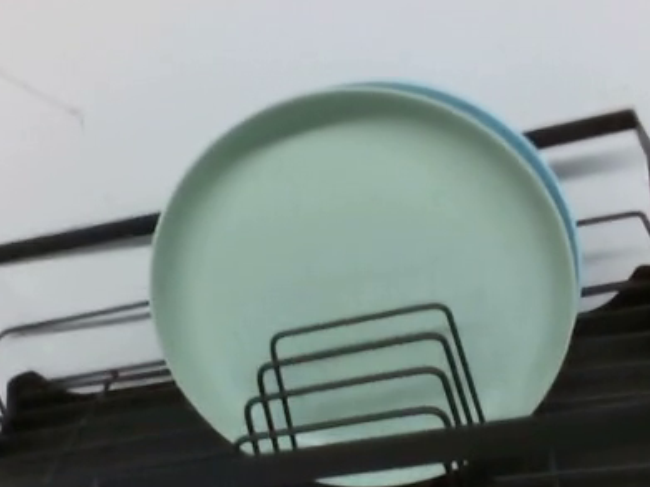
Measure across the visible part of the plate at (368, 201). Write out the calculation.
Real span ≈ 19.3 cm
Edge pixels: (151, 292), (564, 232)
Span in the image = √((564 - 151)² + (292 - 232)²) = 417 px
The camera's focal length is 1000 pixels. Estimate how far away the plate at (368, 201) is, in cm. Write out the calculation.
Distance from the camera = focal length × real span / span in the image = 1000 × 19.3 / 417 = 46.3 cm
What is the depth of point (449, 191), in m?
0.458
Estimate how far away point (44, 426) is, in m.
0.632
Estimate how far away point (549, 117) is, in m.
0.535
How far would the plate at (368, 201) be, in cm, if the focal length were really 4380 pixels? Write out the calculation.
Distance from the camera = focal length × real span / span in the image = 4380 × 19.3 / 417 = 202.7 cm
